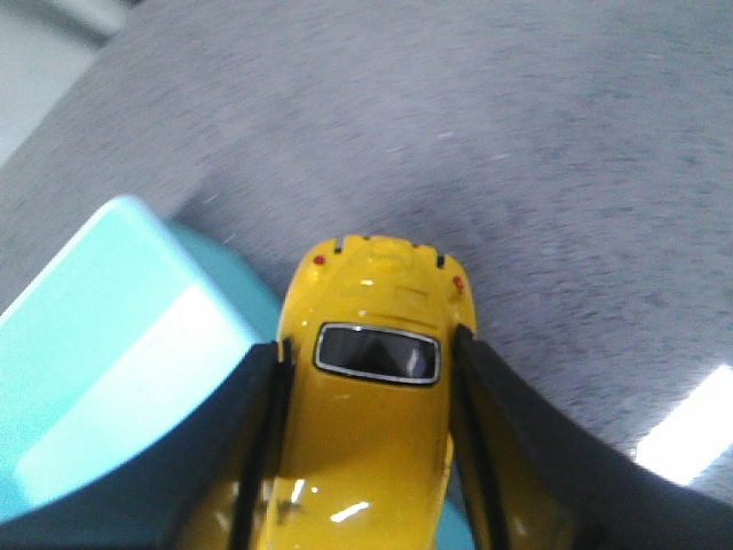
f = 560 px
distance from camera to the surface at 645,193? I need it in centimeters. 31.1 cm.
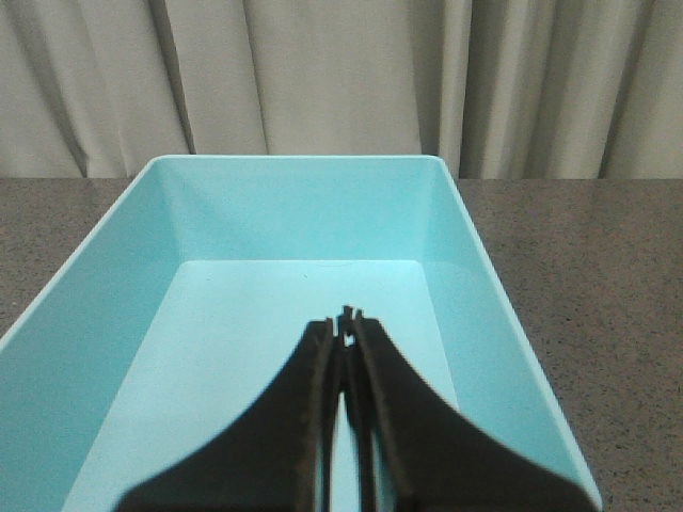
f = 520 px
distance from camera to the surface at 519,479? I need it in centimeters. 6.1 cm.
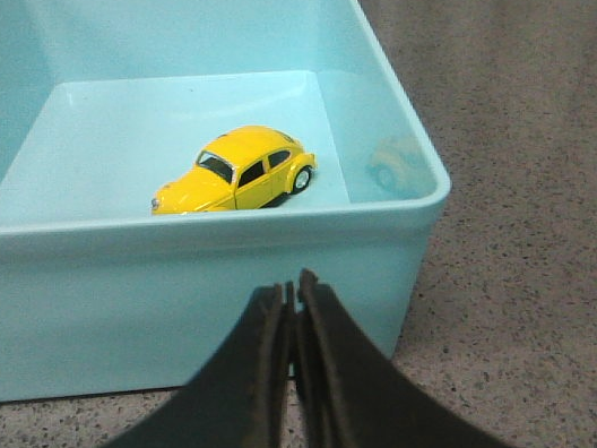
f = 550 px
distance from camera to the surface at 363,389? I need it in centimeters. 7.8 cm.
